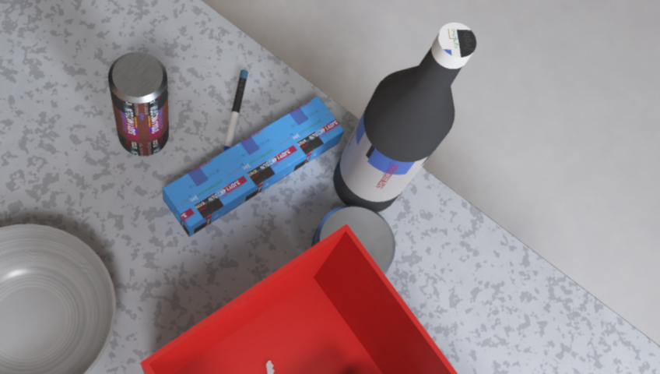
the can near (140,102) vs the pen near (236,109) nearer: the can
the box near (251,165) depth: 31.3 inches
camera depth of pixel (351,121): 34.4 inches
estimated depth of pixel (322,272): 30.0 inches
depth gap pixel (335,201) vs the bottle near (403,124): 7.3 inches
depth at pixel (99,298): 28.9 inches
